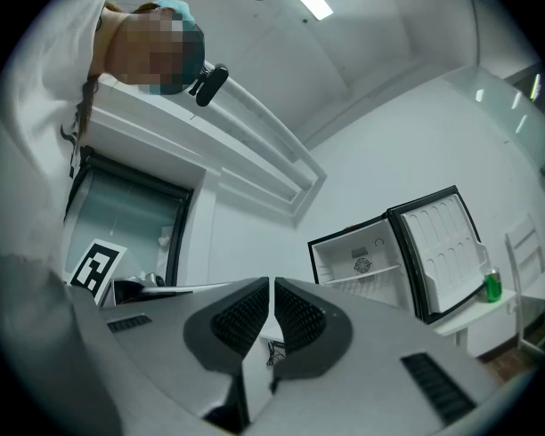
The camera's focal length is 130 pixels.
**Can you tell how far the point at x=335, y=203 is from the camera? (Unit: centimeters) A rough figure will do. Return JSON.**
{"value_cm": 118}

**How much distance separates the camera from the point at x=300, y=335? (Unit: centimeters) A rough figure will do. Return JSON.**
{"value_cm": 7}

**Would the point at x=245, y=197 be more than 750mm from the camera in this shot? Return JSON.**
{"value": true}

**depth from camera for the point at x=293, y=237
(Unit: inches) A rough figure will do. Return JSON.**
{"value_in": 54}

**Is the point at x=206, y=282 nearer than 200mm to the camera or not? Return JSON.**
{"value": false}

